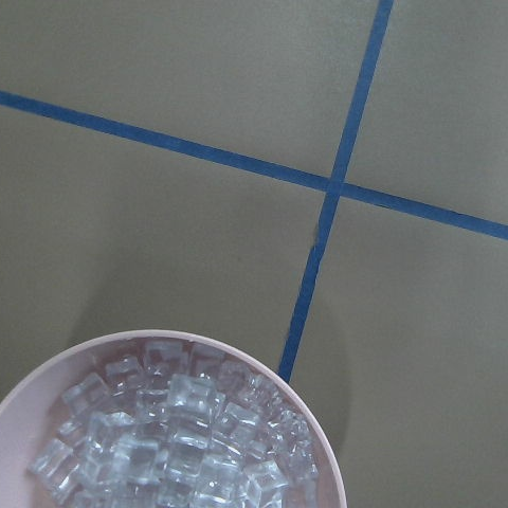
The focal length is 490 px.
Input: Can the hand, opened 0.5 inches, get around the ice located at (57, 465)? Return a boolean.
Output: False
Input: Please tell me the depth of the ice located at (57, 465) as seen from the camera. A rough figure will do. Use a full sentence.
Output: The ice located at (57, 465) is at a depth of 12 inches.
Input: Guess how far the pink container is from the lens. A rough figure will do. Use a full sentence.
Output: The image puts the pink container at a depth of 11 inches.
